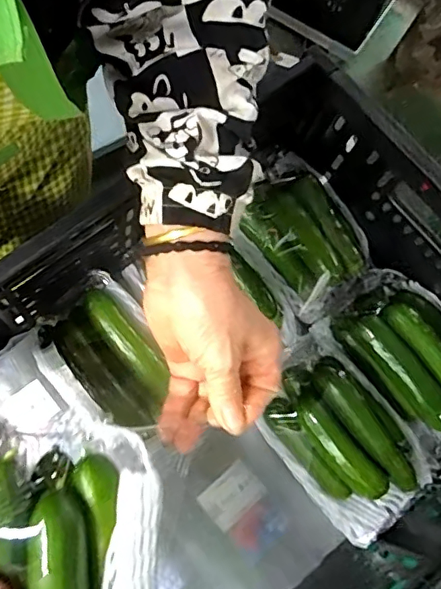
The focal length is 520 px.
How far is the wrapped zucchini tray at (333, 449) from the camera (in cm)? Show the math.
Edges: (286, 352), (419, 489)
Actual size ≈ 17.6 cm
Size in pixels = sqrt((419 - 286)^2 + (489 - 352)^2) = 191 px
Distance = focal length * actual size / size in pixels = 520 * 17.6 / 191 = 47.9 cm
